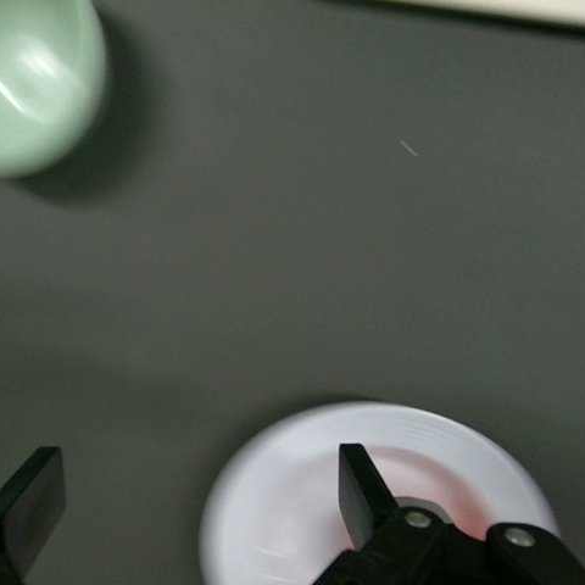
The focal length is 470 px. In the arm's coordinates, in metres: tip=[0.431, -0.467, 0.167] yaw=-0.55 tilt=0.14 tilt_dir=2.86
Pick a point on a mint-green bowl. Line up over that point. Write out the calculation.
Mint-green bowl: pixel (0, 82)
Going straight down, the gripper lands at: (251, 355)
Offset right in the picture ≈ -0.171 m
Offset up in the picture ≈ 0.192 m
Picture right, in the arm's axes = (cos(yaw), sin(yaw)) = (cos(-0.55), sin(-0.55)) = (0.853, -0.523)
Picture up, in the arm's axes = (-sin(yaw), cos(yaw)) = (0.523, 0.853)
Move = offset right · picture right + offset up · picture up = -0.171 · (0.853, -0.523) + 0.192 · (0.523, 0.853) = (-0.045, 0.253) m
New position = tip + move = (0.431, -0.467) + (-0.045, 0.253) = (0.386, -0.214) m
Distance to move = √((-0.045)² + 0.253²) = 0.257 m
Already lined up (within 0.02 m)? 0.257 ≥ 0.02, so no
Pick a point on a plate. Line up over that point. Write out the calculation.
Plate: pixel (273, 529)
Going straight down, the gripper lands at: (251, 355)
Offset right in the picture ≈ 0.015 m
Offset up in the picture ≈ -0.118 m
Picture right, in the arm's axes = (cos(yaw), sin(yaw)) = (cos(-0.55), sin(-0.55)) = (0.853, -0.523)
Picture up, in the arm's axes = (-sin(yaw), cos(yaw)) = (0.523, 0.853)
Move = offset right · picture right + offset up · picture up = 0.015 · (0.853, -0.523) + (-0.118) · (0.523, 0.853) = (-0.049, -0.108) m
New position = tip + move = (0.431, -0.467) + (-0.049, -0.108) = (0.382, -0.575) m
Distance to move = √((-0.049)² + (-0.108)²) = 0.119 m
Already lined up (within 0.02 m)? 0.119 ≥ 0.02, so no
